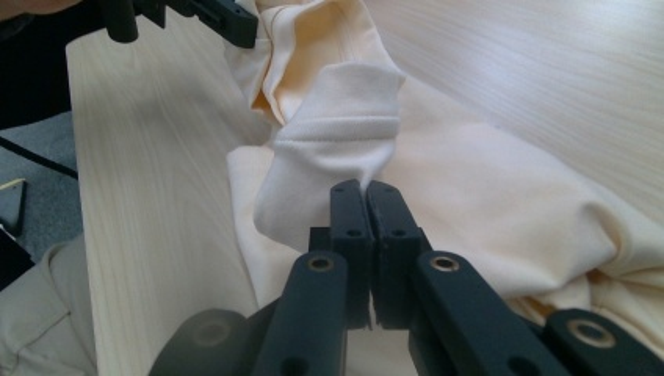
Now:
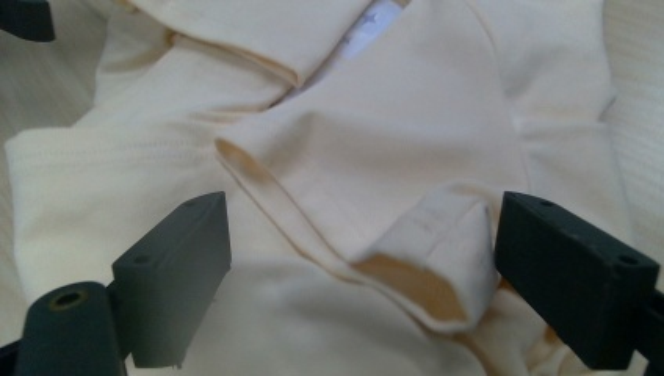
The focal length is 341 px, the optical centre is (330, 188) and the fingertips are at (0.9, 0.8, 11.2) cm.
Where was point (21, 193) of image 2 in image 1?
[239, 185]
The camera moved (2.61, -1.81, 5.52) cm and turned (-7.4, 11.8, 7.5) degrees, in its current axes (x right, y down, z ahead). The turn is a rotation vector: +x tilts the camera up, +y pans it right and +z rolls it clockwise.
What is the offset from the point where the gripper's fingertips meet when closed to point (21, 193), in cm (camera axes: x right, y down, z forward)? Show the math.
Match in image 1: (239, 185)
Lens distortion: small
Without the rotation = (239, 185) rotated by (7.4, -11.8, -7.5) degrees = (155, 156)
Parallax in x = 155 - 21 = 134 px
Pixels from centre = 155 - 330 = -175 px
Depth = (focal length · move right - pixels from centre · move ahead) / parallax = (341 · 2.61 - (-175) · 5.52) / 134 = (890.01 - (-966)) / 134 = 1856.01 / 134 = 13.9 cm
Right of the camera ≈ -12.8 cm
Down from the camera ≈ 0.2 cm
Offset = (right, down, depth) - fingertips = (-12.8, 0.2, 13.9) - (0.9, 0.8, 11.2) = (-13.7, -0.6, 2.7) cm
Is that point where the fingertips would close? no
